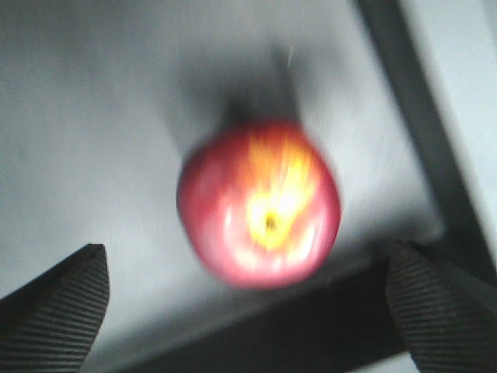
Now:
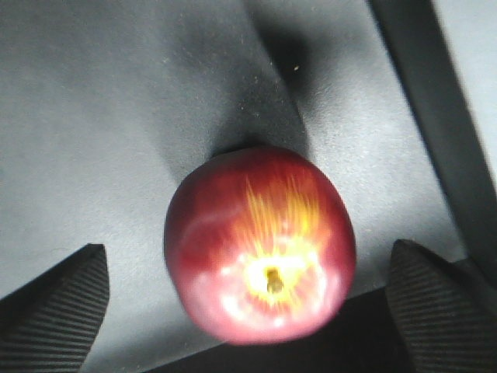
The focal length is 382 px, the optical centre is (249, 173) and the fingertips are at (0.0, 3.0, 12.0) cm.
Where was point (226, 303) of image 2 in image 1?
[231, 244]
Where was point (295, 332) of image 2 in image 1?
[289, 277]
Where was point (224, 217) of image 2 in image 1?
[231, 164]
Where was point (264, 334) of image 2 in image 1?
[263, 276]
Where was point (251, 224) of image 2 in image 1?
[254, 168]
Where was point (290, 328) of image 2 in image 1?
[285, 271]
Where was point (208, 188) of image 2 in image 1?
[217, 145]
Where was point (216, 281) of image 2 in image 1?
[223, 224]
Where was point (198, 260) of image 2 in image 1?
[208, 205]
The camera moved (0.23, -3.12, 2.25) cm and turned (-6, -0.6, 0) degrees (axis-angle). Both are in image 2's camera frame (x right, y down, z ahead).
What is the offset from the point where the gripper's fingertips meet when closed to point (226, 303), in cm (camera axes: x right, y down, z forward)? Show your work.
Same point in image 1: (231, 244)
Lens distortion: small
With the camera's turn undone = (231, 244) rotated by (6, 0.6, 0) degrees = (235, 203)
Shift in y = 203 - 303 = -100 px
Pixels from centre = 203 - 173 = 30 px
Depth = (focal length · move down - pixels from centre · move ahead) / shift = (382 · (-3.12) - 30 · 2.25) / (-100) = (-1191.84 - 67.5) / (-100) = -1259.34 / (-100) = 12.6 cm
Right of the camera = (x - centre x) · depth / focal length = (226 - 249) · 12.6 / 382 = -0.8 cm
Down from the camera = (y - centre y) · depth / focal length = (303 - 173) · 12.6 / 382 = 4.3 cm
From the fingertips = (right, down, depth) - fingertips = (-0.8, 4.3, 12.6) - (0.0, 3.0, 12.0) = (-0.8, 1.3, 0.6) cm
Between the fingers? maybe
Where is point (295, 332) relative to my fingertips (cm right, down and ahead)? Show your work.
Same point in image 1: (289, 277)
Lens distortion: small
With the camera's turn undone = (289, 277) rotated by (6, 0.6, 0) degrees = (292, 235)
Shift in y = 235 - 332 = -97 px
Pixels from centre = 235 - 173 = 62 px
Depth = (focal length · move down - pixels from centre · move ahead) / shift = (382 · (-3.12) - 62 · 2.25) / (-97) = (-1191.84 - 139.5) / (-97) = -1331.34 / (-97) = 13.7 cm
Right of the camera = (x - centre x) · depth / focal length = (295 - 249) · 13.7 / 382 = 1.6 cm
Down from the camera = (y - centre y) · depth / focal length = (332 - 173) · 13.7 / 382 = 5.7 cm
From the fingertips = (right, down, depth) - fingertips = (1.6, 5.7, 13.7) - (0.0, 3.0, 12.0) = (1.6, 2.7, 1.7) cm
Between the fingers? no
